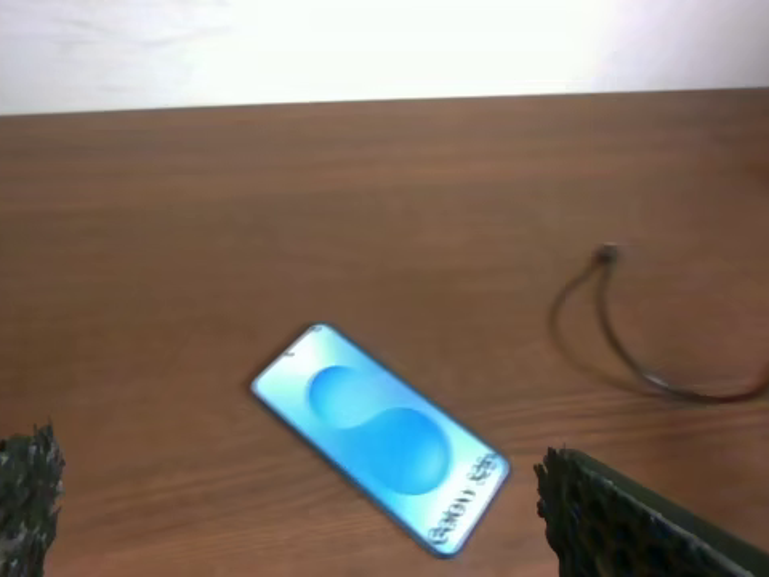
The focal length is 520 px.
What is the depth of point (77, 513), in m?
0.290
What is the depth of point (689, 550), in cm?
6.6
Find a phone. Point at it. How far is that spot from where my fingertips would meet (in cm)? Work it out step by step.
Where the fingertips would meet: at (304, 473), depth ~ 9.5 cm
Phone: at (428, 472), depth ~ 31.3 cm
Ahead = object depth - fingertip depth = 31.3 - 9.5 = 21.8 cm
Right of the fingertips ~ 7.2 cm
Down from the fingertips ~ 7.6 cm
Straight-line distance = sqrt(ahead**2 + right**2 + down**2) = sqrt(21.8**2 + 7.2**2 + 7.6**2) = 24.2 cm
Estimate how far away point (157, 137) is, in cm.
51.1
